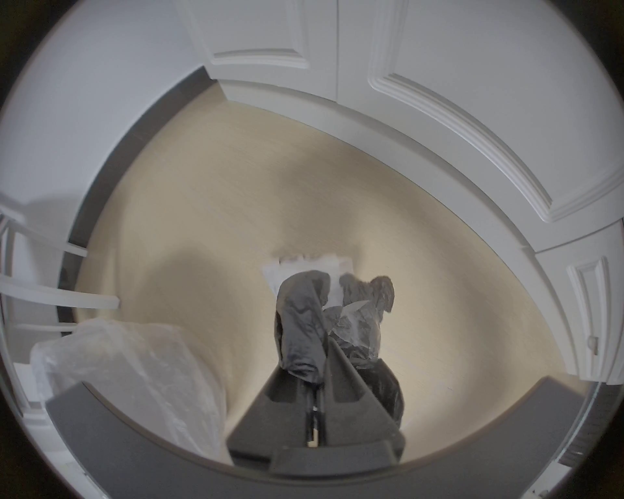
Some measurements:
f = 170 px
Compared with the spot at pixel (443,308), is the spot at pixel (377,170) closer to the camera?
no
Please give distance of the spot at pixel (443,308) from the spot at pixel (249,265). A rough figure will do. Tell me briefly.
Just about 12 inches.
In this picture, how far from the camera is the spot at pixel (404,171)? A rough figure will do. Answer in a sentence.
I'd estimate 10 inches.
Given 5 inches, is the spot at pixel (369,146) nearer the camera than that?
no
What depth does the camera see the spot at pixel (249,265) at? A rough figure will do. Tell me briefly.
10 inches or so.
